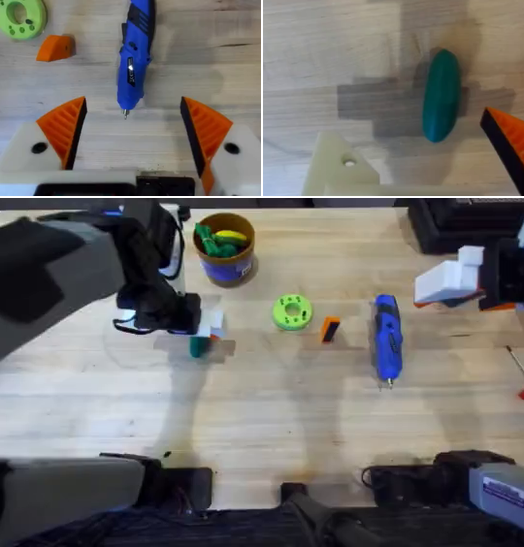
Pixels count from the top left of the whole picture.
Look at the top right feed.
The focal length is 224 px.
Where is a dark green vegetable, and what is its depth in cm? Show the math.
Pixel: (440, 93)
Opposite edges: (437, 141), (447, 49)
Size in the image = sqrt((447 - 437)^2 + (141 - 49)^2) = 93 px
Physical size: about 8.4 cm
Depth = focal length * physical size / size in the image = 224 * 8.4 / 93 = 20.2 cm
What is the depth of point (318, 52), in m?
0.211
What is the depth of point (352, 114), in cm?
23.7
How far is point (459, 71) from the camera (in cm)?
21.1
